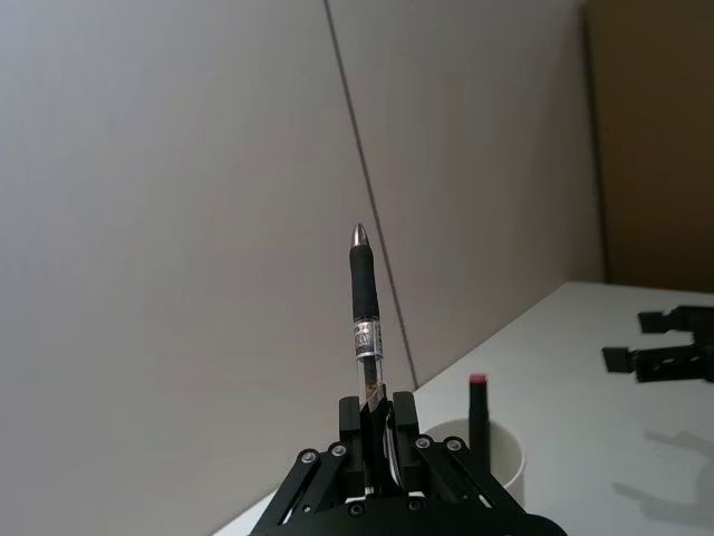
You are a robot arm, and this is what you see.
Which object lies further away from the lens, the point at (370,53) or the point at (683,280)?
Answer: The point at (683,280)
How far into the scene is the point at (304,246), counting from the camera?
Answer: Approx. 55.4 cm
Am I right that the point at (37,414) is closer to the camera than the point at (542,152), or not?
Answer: Yes
